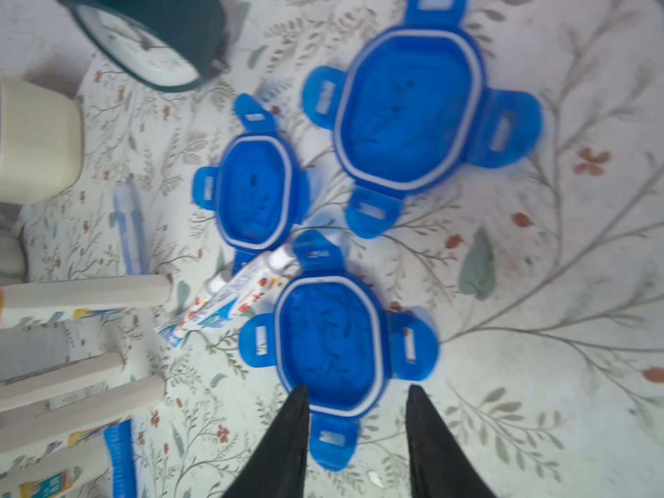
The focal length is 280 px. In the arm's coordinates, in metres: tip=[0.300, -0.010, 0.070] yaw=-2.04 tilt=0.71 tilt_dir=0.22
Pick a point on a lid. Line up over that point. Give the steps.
Lid: pixel (414, 84)
Going straight down, the gripper lands at: (416, 351)
Offset right in the picture ≈ 0.002 m
Offset up in the picture ≈ 0.138 m
Picture right, in the arm's axes = (cos(yaw), sin(yaw)) = (cos(-2.04), sin(-2.04)) = (-0.452, -0.892)
Picture up, in the arm's axes = (-sin(yaw), cos(yaw)) = (0.892, -0.452)
Move = offset right × picture right + offset up × picture up = 0.002 × (-0.452, -0.892) + 0.138 × (0.892, -0.452) = (0.122, -0.064) m
Goal = tip + move = (0.300, -0.010) + (0.122, -0.064) = (0.422, -0.074) m
Length of the move = √(0.122² + (-0.064)²) = 0.138 m
Lined up already (within 0.02 m)? 0.138 ≥ 0.02, so no
